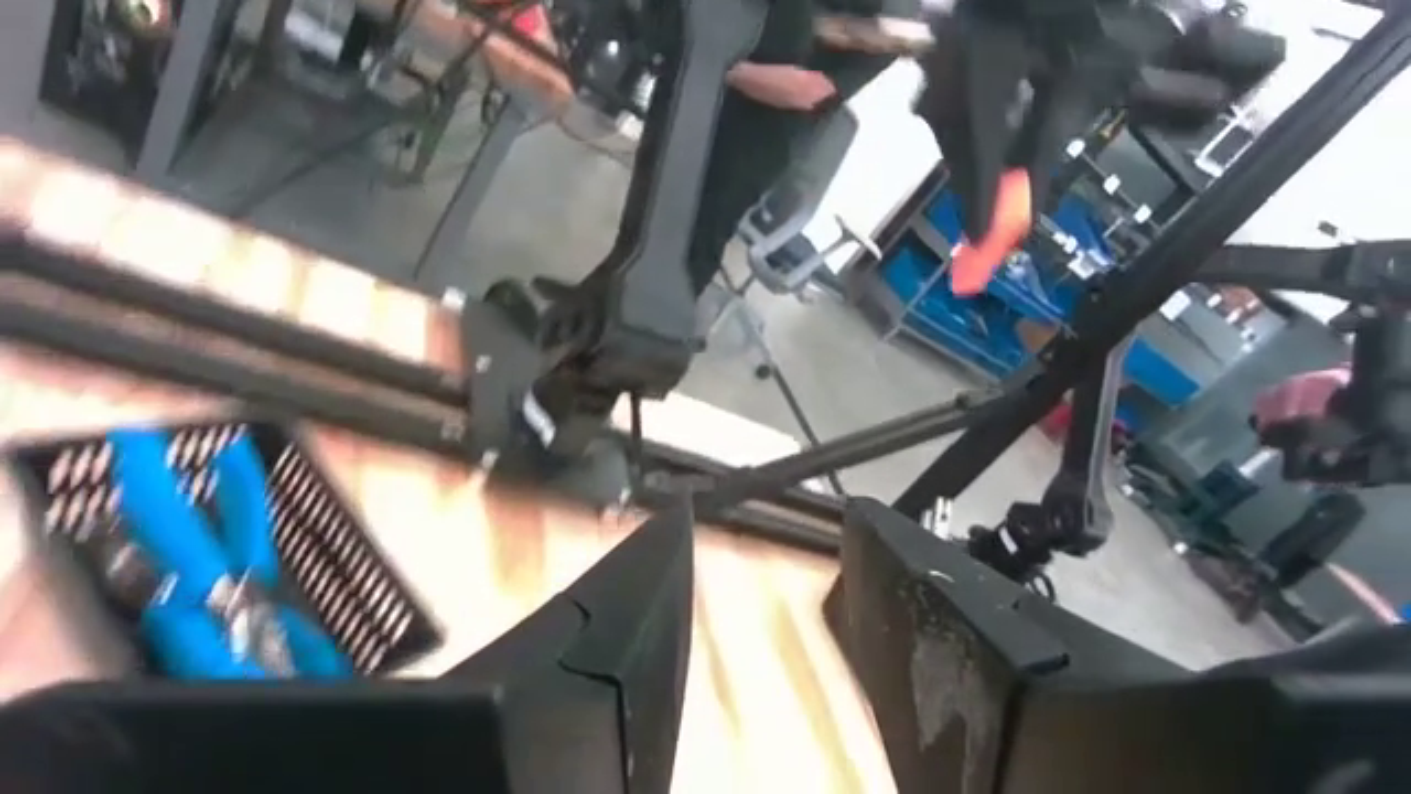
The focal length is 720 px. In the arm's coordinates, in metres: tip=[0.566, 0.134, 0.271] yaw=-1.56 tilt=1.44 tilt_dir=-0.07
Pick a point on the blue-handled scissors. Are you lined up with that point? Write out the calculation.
Blue-handled scissors: at (223, 636)
Spot straight below the gripper: below the image
Offset right in the image ≈ -0.099 m
Offset up in the image ≈ 0.115 m
Image right, in the arm's axes = (cos(yaw), sin(yaw)) = (cos(-1.56), sin(-1.56)) = (0.011, -1.000)
Image up, in the arm's axes = (-sin(yaw), cos(yaw)) = (1.000, 0.011)
Move = offset right × image right + offset up × image up = -0.099 × (0.011, -1.000) + 0.115 × (1.000, 0.011) = (0.114, 0.100) m
Goal = tip + move = (0.566, 0.134) + (0.114, 0.100) = (0.680, 0.234) m
Length of the move = √(0.114² + 0.100²) = 0.152 m
Lined up (within 0.02 m)? 0.152 ≥ 0.02, so no
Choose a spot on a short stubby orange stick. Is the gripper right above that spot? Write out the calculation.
Short stubby orange stick: at (977, 256)
Spot straight below the gripper: below the image
Offset right in the image ≈ 0.091 m
Offset up in the image ≈ 0.195 m
Image right, in the arm's axes = (cos(yaw), sin(yaw)) = (cos(-1.56), sin(-1.56)) = (0.011, -1.000)
Image up, in the arm's axes = (-sin(yaw), cos(yaw)) = (1.000, 0.011)
Move = offset right × image right + offset up × image up = 0.091 × (0.011, -1.000) + 0.195 × (1.000, 0.011) = (0.196, -0.089) m
Goal = tip + move = (0.566, 0.134) + (0.196, -0.089) = (0.762, 0.045) m
Length of the move = √(0.196² + (-0.089)²) = 0.215 m
Lined up (within 0.02 m)? 0.215 ≥ 0.02, so no
